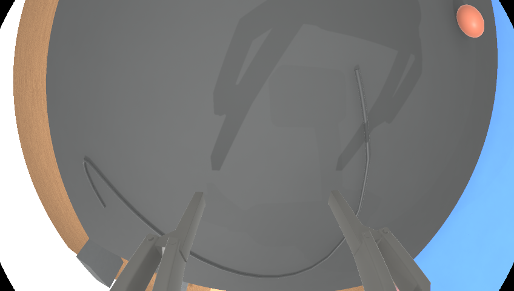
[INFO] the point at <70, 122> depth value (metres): 0.122
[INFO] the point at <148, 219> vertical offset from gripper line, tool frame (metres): down by 0.057
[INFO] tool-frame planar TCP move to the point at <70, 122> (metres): left by 0.231 / up by 0.065
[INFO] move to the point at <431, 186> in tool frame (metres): right by 0.236 / down by 0.026 / forward by 0.018
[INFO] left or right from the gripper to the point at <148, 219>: left
